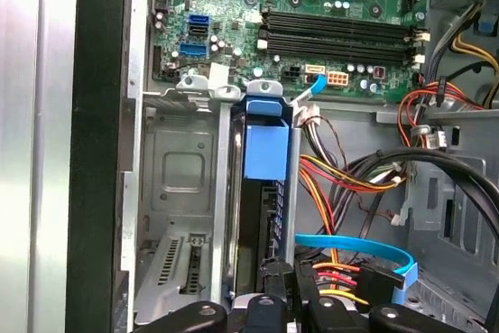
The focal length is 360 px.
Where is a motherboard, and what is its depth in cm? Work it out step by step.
Location: (291, 3)
Edge pixels: (152, 6), (425, 12)
Span in pixels = √((425 − 152)² + (12 − 6)²) = 273 px
Real span ≈ 24.8 cm
Distance from the camera = focal length × real span / span in pixels = 360 × 24.8 / 273 = 32.7 cm
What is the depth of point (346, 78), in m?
0.31
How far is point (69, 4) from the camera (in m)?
0.31
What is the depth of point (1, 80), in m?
0.30
